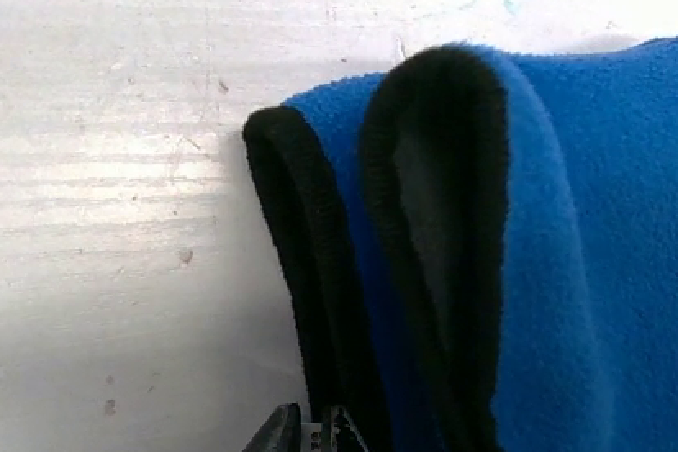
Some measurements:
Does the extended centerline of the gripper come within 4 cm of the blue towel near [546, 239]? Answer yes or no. No.
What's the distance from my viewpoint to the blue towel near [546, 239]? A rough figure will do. Maybe 13 cm.
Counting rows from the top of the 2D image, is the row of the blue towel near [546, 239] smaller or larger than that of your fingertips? The row number is smaller for the blue towel near [546, 239].
